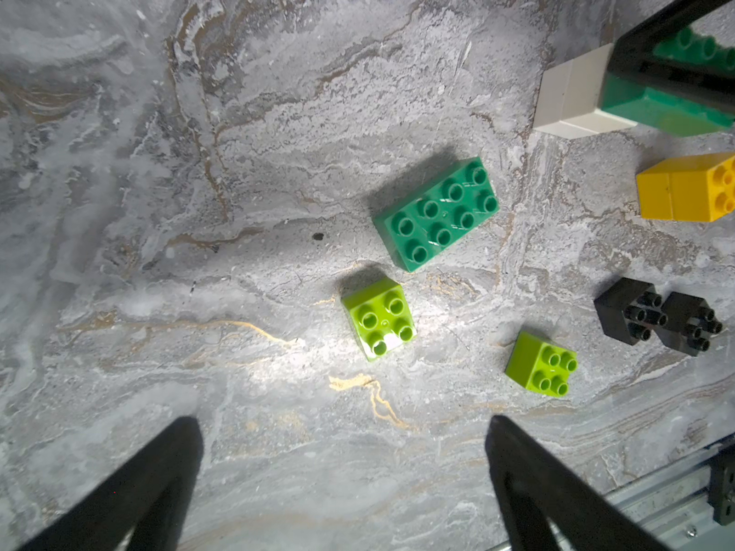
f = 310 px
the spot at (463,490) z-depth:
234 mm
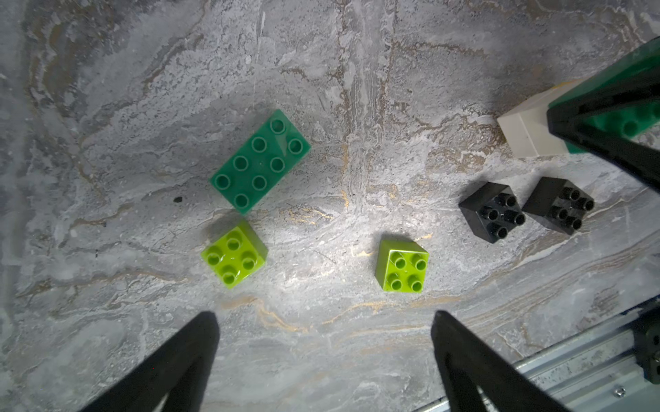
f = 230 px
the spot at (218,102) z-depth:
158 mm
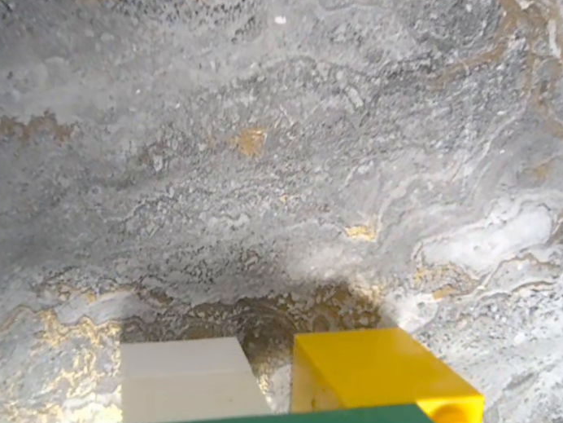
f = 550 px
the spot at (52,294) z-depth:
130 mm
